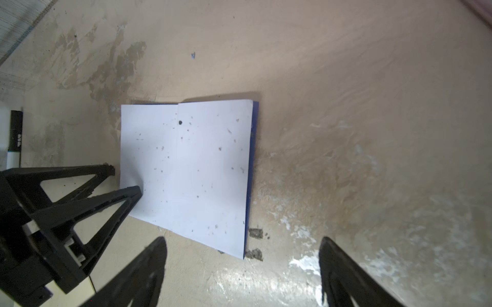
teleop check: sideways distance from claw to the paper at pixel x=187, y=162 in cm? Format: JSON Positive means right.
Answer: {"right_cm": -6.0}
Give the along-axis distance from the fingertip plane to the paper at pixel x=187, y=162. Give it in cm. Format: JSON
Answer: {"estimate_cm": 9.5}
